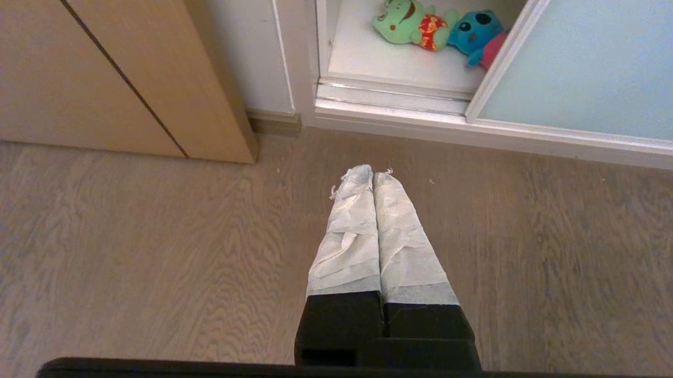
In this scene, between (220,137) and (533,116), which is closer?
(220,137)

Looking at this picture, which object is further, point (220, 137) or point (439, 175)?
point (439, 175)

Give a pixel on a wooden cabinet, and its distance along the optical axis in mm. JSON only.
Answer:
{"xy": [105, 79], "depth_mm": 555}

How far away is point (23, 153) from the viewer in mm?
840

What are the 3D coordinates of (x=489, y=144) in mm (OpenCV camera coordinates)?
(384, -129, 854)

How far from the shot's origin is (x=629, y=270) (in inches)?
29.31

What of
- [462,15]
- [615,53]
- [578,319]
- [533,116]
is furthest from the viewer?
[462,15]

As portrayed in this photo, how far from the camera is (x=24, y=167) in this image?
825 millimetres

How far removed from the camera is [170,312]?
2.288ft

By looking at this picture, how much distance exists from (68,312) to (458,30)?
1.072m

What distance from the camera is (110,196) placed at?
0.797 meters

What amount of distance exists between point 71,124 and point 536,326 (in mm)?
1050

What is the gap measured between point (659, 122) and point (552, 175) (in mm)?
224

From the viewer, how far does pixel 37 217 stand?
30.58 inches

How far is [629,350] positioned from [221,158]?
0.954m

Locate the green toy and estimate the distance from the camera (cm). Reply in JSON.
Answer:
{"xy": [407, 24], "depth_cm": 82.0}

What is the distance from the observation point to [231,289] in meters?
0.717

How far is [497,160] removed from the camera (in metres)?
0.852

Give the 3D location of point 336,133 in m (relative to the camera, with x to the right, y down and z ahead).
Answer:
(-0.002, -0.160, 0.878)

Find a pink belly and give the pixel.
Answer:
(493, 52)
